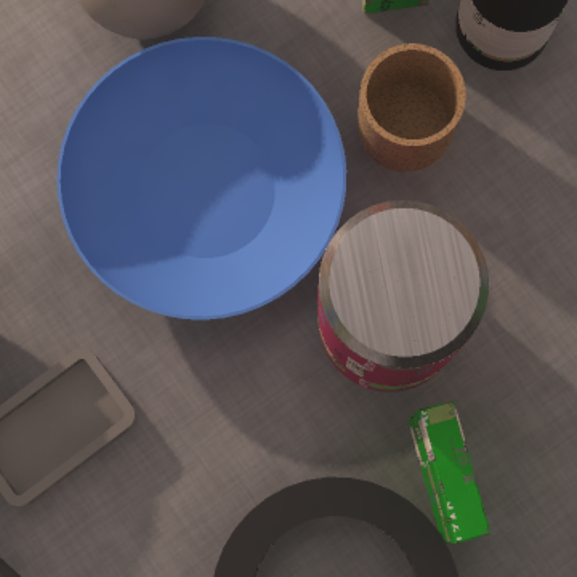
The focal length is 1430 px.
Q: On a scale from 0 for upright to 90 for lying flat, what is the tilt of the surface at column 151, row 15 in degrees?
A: 25
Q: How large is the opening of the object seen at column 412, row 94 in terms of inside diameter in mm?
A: 41
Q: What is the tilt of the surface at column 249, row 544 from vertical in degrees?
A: 90
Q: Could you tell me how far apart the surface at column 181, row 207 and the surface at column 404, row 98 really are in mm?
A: 118
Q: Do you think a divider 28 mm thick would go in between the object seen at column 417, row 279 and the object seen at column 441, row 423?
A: No
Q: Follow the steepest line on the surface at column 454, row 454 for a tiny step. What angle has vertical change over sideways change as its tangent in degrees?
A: 0
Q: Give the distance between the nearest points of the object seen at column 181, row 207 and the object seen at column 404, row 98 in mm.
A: 11
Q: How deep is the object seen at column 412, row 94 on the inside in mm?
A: 49
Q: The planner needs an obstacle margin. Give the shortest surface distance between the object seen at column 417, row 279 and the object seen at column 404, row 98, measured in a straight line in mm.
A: 39
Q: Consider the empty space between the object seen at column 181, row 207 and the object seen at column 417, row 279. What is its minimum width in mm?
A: 7
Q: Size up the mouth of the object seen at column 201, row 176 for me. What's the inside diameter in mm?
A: 128
